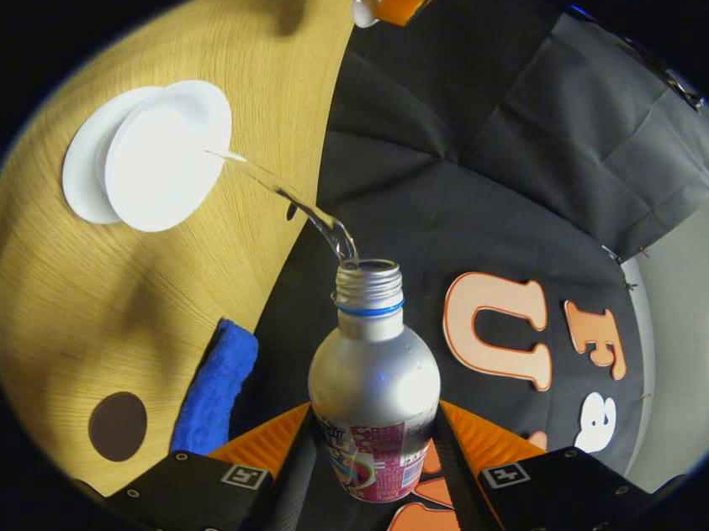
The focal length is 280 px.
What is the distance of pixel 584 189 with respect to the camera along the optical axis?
677 mm

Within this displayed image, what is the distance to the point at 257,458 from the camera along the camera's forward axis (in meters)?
0.073

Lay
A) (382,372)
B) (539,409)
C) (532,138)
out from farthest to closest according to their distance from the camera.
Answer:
(532,138) → (539,409) → (382,372)

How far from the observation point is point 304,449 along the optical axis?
0.090 meters

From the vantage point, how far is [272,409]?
40.9 cm

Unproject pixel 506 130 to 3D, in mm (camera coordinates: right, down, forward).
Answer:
(448, -482, 626)

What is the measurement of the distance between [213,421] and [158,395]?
12.0cm

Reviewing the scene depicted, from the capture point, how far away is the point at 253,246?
404 mm

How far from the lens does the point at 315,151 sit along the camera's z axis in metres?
0.539

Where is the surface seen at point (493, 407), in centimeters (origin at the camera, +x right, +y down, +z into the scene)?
(28.1, 32.6, 42.3)

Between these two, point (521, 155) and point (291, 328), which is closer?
point (291, 328)

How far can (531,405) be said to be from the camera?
0.427 metres

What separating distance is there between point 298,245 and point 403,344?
1.810ft

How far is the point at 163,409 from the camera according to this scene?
18.1 cm

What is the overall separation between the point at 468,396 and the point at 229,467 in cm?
51.1

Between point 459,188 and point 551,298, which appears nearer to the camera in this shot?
point 551,298

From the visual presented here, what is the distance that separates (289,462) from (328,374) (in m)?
0.045

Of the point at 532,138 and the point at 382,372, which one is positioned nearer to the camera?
the point at 382,372

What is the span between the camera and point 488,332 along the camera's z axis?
0.533 m

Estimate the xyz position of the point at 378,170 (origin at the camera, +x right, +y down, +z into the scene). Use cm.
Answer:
(6.8, -32.1, 75.0)

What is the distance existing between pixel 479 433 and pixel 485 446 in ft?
0.036

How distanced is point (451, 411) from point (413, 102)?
0.812 metres

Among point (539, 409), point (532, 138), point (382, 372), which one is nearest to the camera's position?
point (382, 372)
